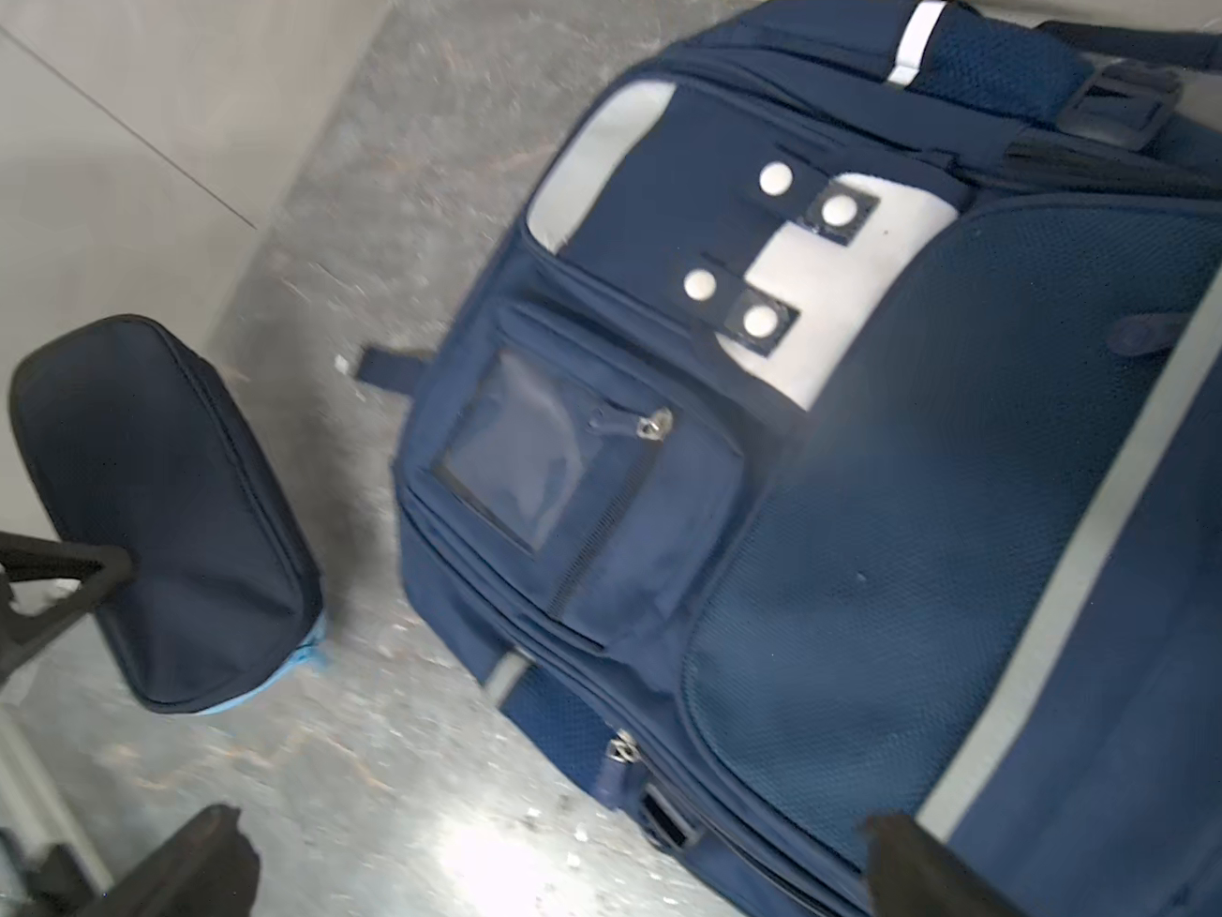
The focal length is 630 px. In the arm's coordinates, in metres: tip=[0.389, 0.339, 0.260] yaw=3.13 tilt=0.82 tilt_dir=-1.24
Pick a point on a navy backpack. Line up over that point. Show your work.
Navy backpack: pixel (948, 459)
Spot straight below the gripper: (715, 747)
Gap right in the picture ≈ 0.089 m
Gap up in the picture ≈ 0.091 m
Picture right, in the arm's axes = (cos(yaw), sin(yaw)) = (cos(3.13), sin(3.13)) = (-1.000, 0.012)
Picture up, in the arm's axes = (-sin(yaw), cos(yaw)) = (-0.012, -1.000)
Move = gap right × picture right + gap up × picture up = 0.089 × (-1.000, 0.012) + 0.091 × (-0.012, -1.000) = (-0.090, -0.090) m
Goal = tip + move = (0.389, 0.339) + (-0.090, -0.090) = (0.299, 0.249) m
Length of the move = √((-0.090)² + (-0.090)²) = 0.127 m
Lined up before moving (within 0.02 m)? 0.127 ≥ 0.02, so no
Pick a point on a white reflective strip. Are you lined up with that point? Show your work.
White reflective strip: pixel (924, 18)
Spot straight below the gripper: (715, 747)
Gap right in the picture ≈ 0.116 m
Gap up in the picture ≈ 0.301 m
Picture right, in the arm's axes = (cos(yaw), sin(yaw)) = (cos(3.13), sin(3.13)) = (-1.000, 0.012)
Picture up, in the arm's axes = (-sin(yaw), cos(yaw)) = (-0.012, -1.000)
Move = gap right × picture right + gap up × picture up = 0.116 × (-1.000, 0.012) + 0.301 × (-0.012, -1.000) = (-0.120, -0.300) m
Goal = tip + move = (0.389, 0.339) + (-0.120, -0.300) = (0.269, 0.039) m
Length of the move = √((-0.120)² + (-0.300)²) = 0.323 m
Lined up (within 0.02 m)? 0.323 ≥ 0.02, so no
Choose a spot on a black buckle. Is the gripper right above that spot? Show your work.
Black buckle: pixel (1124, 81)
Spot straight below the gripper: (715, 747)
Gap right in the picture ≈ 0.181 m
Gap up in the picture ≈ 0.244 m
Picture right, in the arm's axes = (cos(yaw), sin(yaw)) = (cos(3.13), sin(3.13)) = (-1.000, 0.012)
Picture up, in the arm's axes = (-sin(yaw), cos(yaw)) = (-0.012, -1.000)
Move = gap right × picture right + gap up × picture up = 0.181 × (-1.000, 0.012) + 0.244 × (-0.012, -1.000) = (-0.184, -0.242) m
Goal = tip + move = (0.389, 0.339) + (-0.184, -0.242) = (0.205, 0.097) m
Length of the move = √((-0.184)² + (-0.242)²) = 0.304 m
Lined up (within 0.02 m)? 0.304 ≥ 0.02, so no
